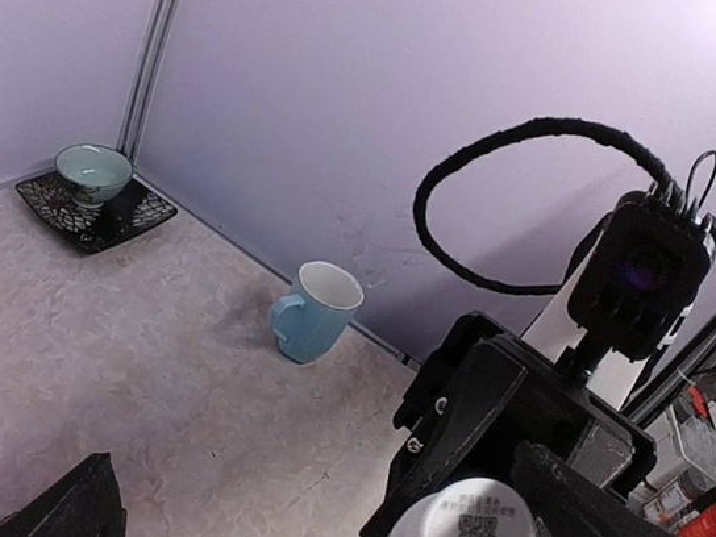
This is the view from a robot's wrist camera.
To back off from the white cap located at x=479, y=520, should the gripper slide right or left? Left
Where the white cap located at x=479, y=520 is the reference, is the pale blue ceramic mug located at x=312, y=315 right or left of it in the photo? Left
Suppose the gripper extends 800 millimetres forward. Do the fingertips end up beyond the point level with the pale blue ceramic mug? Yes
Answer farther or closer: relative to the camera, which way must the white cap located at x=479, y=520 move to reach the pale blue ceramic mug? Farther
